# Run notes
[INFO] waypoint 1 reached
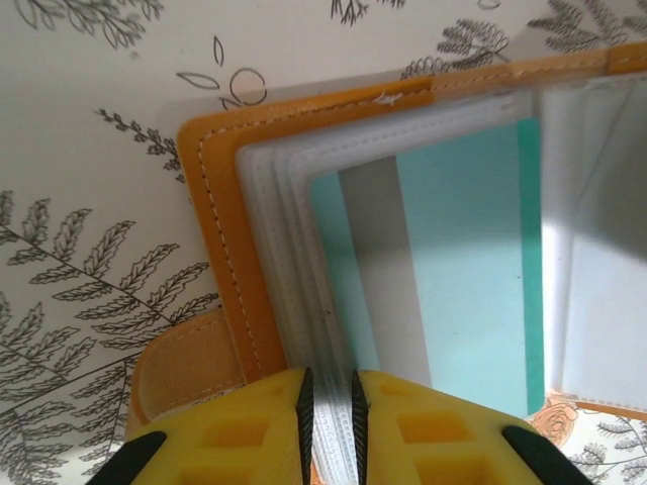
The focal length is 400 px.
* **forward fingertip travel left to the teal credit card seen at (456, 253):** 1.1cm
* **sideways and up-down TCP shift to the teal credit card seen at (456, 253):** right 2.8cm / up 3.0cm
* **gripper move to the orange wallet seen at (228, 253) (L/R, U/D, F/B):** left 2.2cm / up 3.4cm / forward 0.4cm
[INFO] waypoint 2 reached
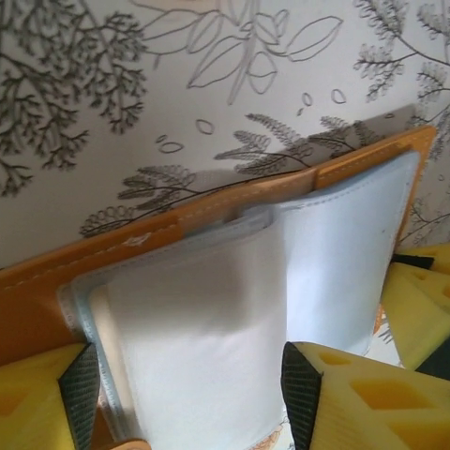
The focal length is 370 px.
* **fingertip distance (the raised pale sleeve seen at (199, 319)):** 1.1cm
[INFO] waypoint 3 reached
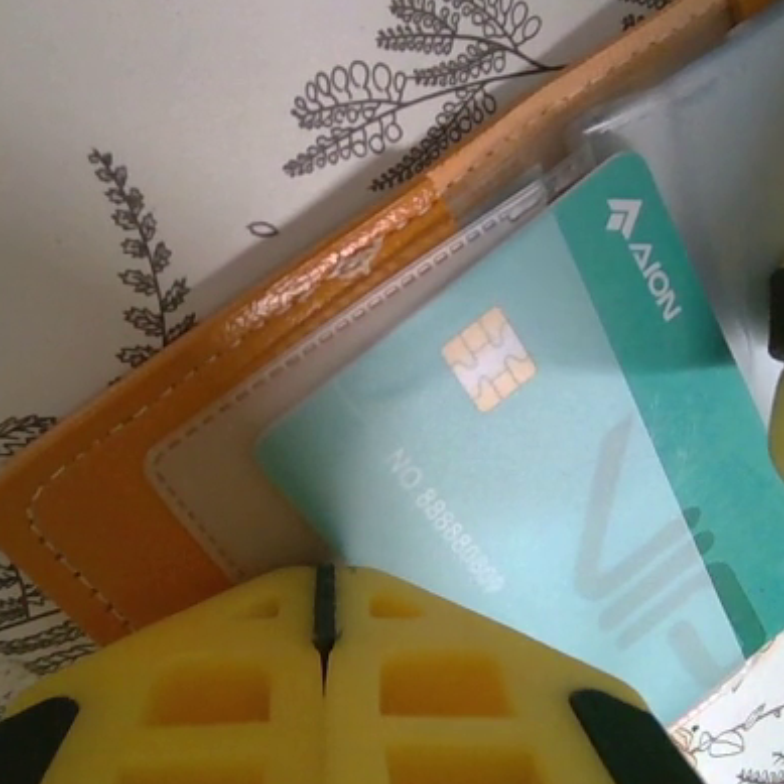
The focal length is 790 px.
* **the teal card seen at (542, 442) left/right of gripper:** right
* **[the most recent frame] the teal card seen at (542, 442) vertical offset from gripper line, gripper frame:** up 1.6cm
